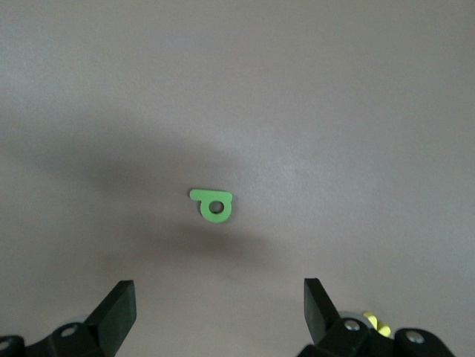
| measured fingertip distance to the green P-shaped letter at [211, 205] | 3 in. |
